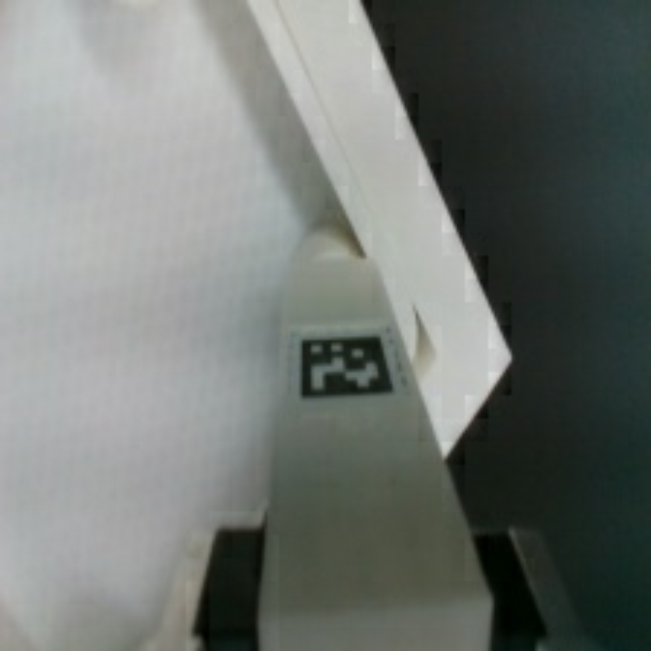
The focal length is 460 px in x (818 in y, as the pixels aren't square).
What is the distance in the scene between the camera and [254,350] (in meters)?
0.183

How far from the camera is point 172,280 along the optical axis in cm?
17.7

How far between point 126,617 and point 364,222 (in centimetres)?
14.2

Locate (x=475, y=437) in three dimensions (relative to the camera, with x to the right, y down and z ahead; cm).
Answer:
(6.3, 2.9, 19.9)

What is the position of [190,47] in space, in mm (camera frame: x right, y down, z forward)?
(-50, -55, 164)

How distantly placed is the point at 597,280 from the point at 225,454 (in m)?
0.159

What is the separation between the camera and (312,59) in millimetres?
143

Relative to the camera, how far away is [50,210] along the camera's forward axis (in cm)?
17.0

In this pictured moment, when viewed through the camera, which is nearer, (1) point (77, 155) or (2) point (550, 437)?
(1) point (77, 155)

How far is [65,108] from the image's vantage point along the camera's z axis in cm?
16.5

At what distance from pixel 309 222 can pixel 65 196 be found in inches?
3.54

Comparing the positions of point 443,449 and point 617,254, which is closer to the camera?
point 443,449

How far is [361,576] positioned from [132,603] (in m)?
0.167

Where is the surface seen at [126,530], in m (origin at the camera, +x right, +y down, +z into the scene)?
(-0.085, 0.049, 0.192)

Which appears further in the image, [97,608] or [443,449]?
[97,608]

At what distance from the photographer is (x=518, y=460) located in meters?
0.202

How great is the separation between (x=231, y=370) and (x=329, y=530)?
0.121 metres

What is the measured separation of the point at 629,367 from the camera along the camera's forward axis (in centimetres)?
19.9

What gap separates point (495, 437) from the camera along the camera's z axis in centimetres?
19.9

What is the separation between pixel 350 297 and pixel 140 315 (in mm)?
100

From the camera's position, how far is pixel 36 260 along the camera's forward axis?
0.173 meters
